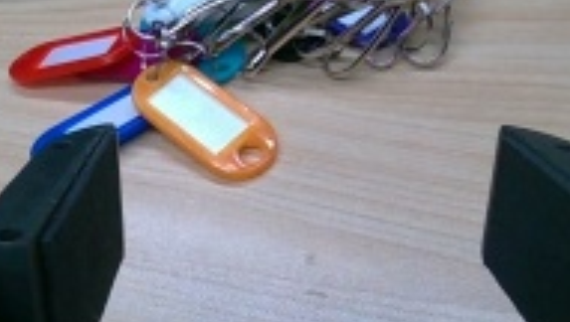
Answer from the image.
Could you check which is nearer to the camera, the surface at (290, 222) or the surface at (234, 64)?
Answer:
the surface at (290, 222)
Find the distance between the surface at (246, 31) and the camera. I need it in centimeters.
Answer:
19 centimeters
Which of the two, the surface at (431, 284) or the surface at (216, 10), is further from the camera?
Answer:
the surface at (216, 10)
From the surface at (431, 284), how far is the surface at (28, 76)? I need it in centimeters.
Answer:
14 centimeters
